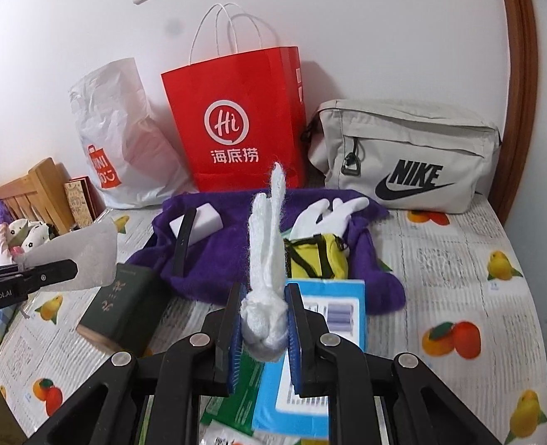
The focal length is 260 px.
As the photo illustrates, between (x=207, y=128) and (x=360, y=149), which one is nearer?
(x=360, y=149)

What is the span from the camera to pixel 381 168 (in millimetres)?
381

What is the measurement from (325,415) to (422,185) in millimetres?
366

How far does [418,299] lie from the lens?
0.913 feet

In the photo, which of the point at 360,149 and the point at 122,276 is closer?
the point at 122,276

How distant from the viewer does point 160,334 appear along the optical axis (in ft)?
0.948

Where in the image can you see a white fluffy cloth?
(266,233)

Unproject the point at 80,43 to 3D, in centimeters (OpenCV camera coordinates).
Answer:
(-55.4, -52.4, 44.2)

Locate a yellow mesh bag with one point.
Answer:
(316, 258)

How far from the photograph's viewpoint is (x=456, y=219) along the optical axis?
0.382 metres

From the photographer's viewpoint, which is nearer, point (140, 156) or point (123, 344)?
point (123, 344)

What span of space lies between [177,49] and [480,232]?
0.714 m

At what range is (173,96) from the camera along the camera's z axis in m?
0.408

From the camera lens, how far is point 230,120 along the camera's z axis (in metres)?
0.414

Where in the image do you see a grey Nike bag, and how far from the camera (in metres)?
(405, 150), 0.358 metres

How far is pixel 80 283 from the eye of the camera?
192 millimetres

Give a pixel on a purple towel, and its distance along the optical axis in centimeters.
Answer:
(218, 250), 39.4 centimeters

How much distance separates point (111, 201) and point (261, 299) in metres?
0.583

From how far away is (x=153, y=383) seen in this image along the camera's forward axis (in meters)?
0.059

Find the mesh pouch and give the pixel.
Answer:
(87, 256)

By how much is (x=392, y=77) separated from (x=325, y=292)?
1.424 feet

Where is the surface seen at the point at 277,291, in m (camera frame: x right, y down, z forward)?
(0.002, 0.031, 0.115)
